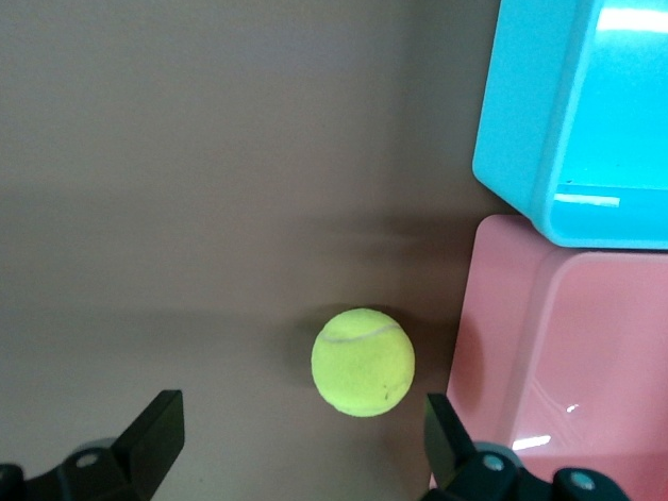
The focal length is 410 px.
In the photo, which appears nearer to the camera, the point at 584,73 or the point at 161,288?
the point at 584,73

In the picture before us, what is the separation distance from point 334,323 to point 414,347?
0.074m

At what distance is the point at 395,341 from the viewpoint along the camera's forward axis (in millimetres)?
241

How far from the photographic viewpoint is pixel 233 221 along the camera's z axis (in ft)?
0.831

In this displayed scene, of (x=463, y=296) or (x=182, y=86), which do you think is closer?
(x=182, y=86)

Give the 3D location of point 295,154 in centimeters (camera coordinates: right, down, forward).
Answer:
(-2.3, -5.7, 24.4)

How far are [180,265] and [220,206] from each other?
47 millimetres

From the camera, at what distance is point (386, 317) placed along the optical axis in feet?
0.839

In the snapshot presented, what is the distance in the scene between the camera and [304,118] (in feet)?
0.780

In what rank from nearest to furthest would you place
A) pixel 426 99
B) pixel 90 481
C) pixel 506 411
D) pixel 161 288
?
pixel 90 481, pixel 506 411, pixel 426 99, pixel 161 288

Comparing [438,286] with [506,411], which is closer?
[506,411]

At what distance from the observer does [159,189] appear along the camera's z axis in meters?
0.243

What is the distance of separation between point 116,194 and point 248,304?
0.342ft

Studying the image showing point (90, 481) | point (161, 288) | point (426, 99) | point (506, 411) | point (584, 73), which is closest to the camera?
point (90, 481)

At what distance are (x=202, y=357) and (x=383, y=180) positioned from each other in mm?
170

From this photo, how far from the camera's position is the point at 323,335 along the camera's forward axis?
0.819 feet

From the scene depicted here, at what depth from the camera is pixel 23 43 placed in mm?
213

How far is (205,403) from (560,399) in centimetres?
26.7

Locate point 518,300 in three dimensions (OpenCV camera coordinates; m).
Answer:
(0.092, 0.025, 0.204)

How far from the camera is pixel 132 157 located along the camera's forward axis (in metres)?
0.236

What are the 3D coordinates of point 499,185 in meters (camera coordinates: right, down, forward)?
(0.085, -0.033, 0.211)

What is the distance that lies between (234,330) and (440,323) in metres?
0.142

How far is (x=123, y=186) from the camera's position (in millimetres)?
241
